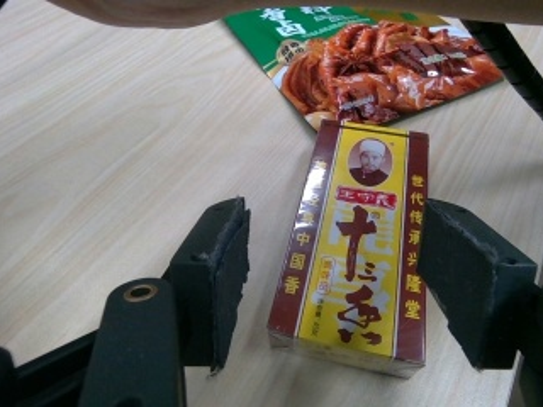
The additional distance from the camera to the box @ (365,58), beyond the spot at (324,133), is sixty millimetres.
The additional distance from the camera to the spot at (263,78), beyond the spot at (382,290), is one hundred twenty-five millimetres.
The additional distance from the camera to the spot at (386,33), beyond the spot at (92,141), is thirty-seven millimetres.
